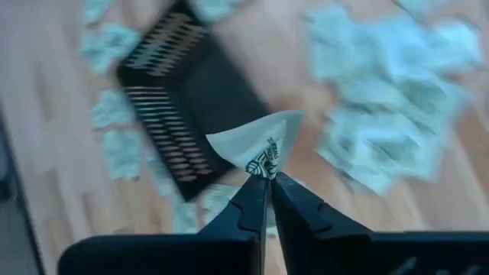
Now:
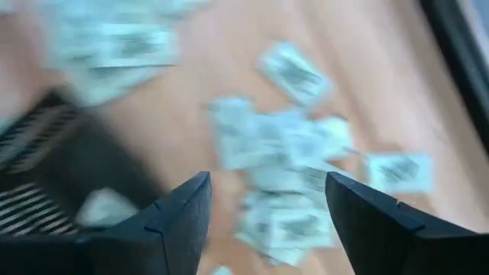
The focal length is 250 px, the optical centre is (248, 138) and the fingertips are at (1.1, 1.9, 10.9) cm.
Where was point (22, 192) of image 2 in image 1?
[157, 95]
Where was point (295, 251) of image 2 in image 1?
[381, 176]
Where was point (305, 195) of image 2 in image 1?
[403, 112]
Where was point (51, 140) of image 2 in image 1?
[177, 49]
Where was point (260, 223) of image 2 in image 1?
[345, 139]
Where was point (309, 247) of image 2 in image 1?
[399, 174]
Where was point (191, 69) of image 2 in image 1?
out of view
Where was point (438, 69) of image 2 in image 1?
out of view
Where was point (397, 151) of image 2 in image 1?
out of view
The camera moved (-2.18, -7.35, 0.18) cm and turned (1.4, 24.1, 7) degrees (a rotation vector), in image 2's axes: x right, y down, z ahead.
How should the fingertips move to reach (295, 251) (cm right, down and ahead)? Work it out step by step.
In image 1: (381, 176)
Lens distortion: small
Corrected for the turn = (381, 176) rotated by (-1.4, -24.1, -7) degrees = (269, 169)
Shift in y = 169 − 251 = -82 px
Pixels from centre = 169 − 138 = 31 px
Depth = (focal length × move down − pixels from centre × move ahead) / shift = (250 × (-7.35) − 31 × 0.18) / (-82) = (-1837.5 − 5.58) / (-82) = -1843.08 / (-82) = 22.5 cm
Right of the camera = (x − centre x) × depth / focal length = (295 − 248) × 22.5 / 250 = 4.2 cm
Down from the camera = (y − centre y) × depth / focal length = (251 − 138) × 22.5 / 250 = 10.2 cm
From the fingertips = (right, down, depth) − fingertips = (4.2, 10.2, 22.5) − (1.1, 1.9, 10.9) = (3.1, 8.3, 11.6) cm
Between the fingers? no
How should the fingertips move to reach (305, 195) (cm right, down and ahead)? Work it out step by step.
In image 1: (403, 112)
Lens distortion: small
Corrected for the turn = (403, 112) rotated by (-1.4, -24.1, -7) degrees = (279, 111)
Shift in y = 111 − 195 = -84 px
Pixels from centre = 111 − 138 = -27 px
Depth = (focal length × move down − pixels from centre × move ahead) / shift = (250 × (-7.35) − (-27) × 0.18) / (-84) = (-1837.5 − (-4.86)) / (-84) = -1832.64 / (-84) = 21.8 cm
Right of the camera = (x − centre x) × depth / focal length = (305 − 248) × 21.8 / 250 = 5.0 cm
Down from the camera = (y − centre y) × depth / focal length = (195 − 138) × 21.8 / 250 = 5.0 cm
From the fingertips = (right, down, depth) − fingertips = (5.0, 5.0, 21.8) − (1.1, 1.9, 10.9) = (3.9, 3.1, 10.9) cm
Between the fingers? no
